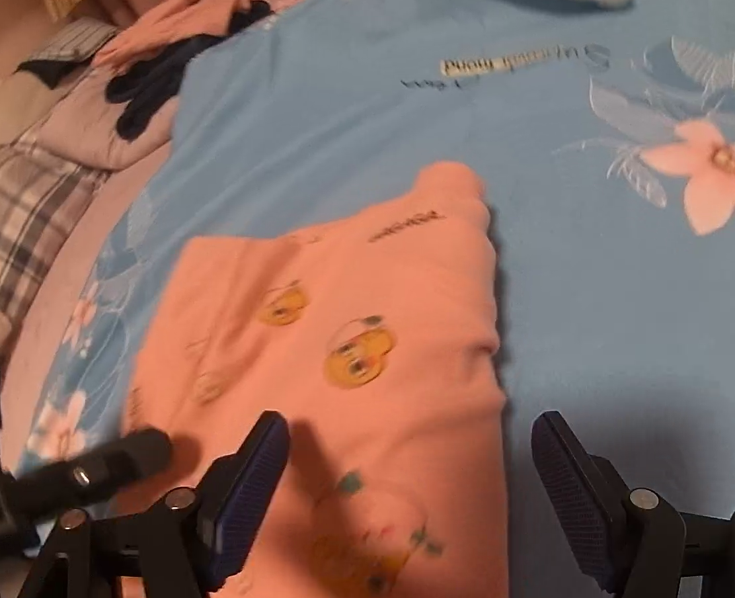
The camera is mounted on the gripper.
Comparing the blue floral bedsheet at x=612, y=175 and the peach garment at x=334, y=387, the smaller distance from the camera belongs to the peach garment.
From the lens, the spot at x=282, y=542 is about 112mm away.
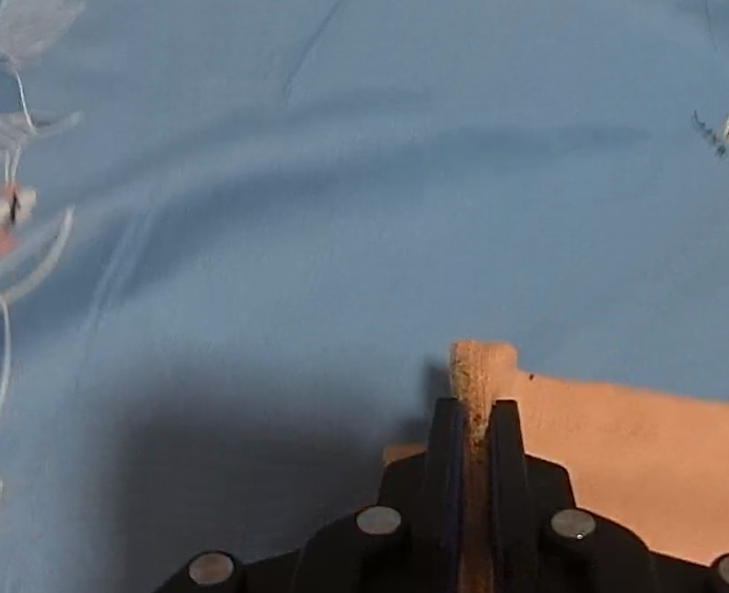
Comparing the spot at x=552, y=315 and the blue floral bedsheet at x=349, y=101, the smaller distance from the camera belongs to the spot at x=552, y=315.
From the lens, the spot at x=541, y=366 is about 153mm away.
